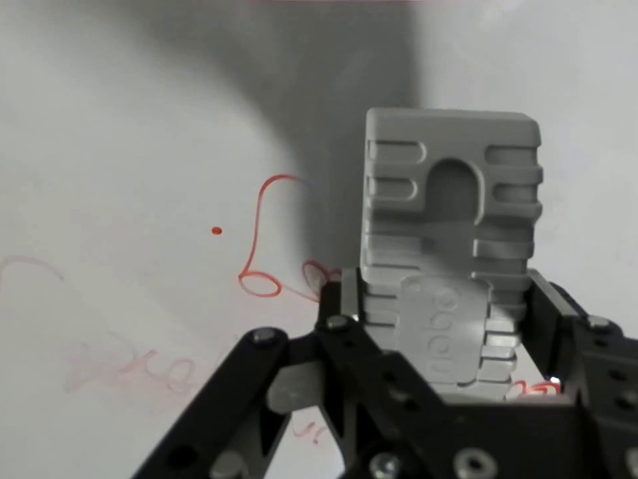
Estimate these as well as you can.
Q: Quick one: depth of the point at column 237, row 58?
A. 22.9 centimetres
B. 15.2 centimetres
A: A. 22.9 centimetres
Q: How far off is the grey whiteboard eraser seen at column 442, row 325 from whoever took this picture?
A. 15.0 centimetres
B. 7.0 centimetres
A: A. 15.0 centimetres
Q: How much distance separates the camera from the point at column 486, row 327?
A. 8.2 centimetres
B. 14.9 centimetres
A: B. 14.9 centimetres
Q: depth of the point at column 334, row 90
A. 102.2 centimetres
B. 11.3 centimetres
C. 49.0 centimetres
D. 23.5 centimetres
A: D. 23.5 centimetres
